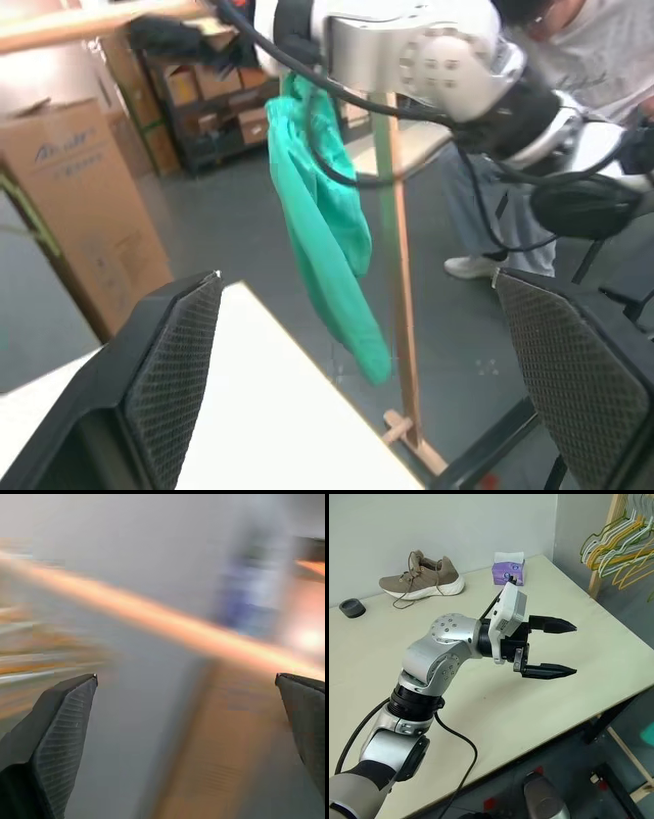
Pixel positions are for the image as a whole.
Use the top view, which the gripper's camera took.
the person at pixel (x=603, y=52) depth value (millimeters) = 940
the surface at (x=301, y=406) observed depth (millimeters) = 345
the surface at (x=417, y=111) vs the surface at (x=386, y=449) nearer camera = surface at (x=417, y=111)
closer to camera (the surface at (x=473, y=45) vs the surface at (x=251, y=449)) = surface at (x=473, y=45)
